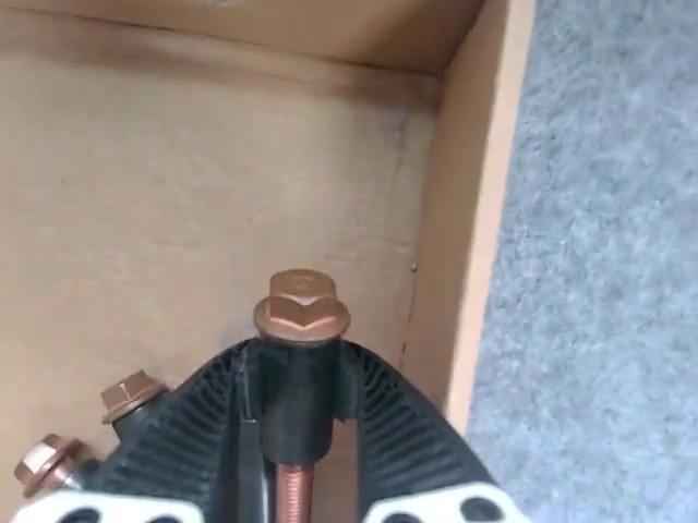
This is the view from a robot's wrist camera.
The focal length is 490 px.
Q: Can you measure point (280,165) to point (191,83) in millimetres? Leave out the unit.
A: 43
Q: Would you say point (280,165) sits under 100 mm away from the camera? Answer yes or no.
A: No
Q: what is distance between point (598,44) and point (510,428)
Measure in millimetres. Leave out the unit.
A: 131
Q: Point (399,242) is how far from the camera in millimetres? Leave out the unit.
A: 168
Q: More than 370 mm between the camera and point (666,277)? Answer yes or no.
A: No
